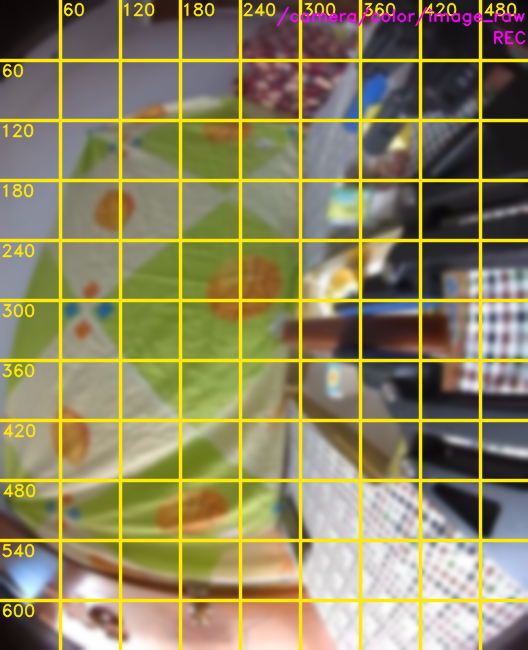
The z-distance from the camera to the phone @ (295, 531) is 36.2 centimetres.
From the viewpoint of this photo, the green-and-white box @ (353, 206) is 27.1 centimetres away.
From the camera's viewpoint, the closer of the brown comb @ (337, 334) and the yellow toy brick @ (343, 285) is the brown comb.
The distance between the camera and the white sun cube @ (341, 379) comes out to 26.3 centimetres.
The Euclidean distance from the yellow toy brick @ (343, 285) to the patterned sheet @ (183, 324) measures 33.9 centimetres.
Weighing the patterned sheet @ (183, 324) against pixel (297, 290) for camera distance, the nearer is the patterned sheet @ (183, 324).
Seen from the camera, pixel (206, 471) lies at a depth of 44.9 centimetres.
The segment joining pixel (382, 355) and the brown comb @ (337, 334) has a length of 4.1 centimetres.
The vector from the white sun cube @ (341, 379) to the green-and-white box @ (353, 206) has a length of 21.0 centimetres.
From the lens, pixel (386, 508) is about 18.2 centimetres away.
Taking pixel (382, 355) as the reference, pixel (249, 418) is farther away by 41.9 centimetres.
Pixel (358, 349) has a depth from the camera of 10.6 centimetres.
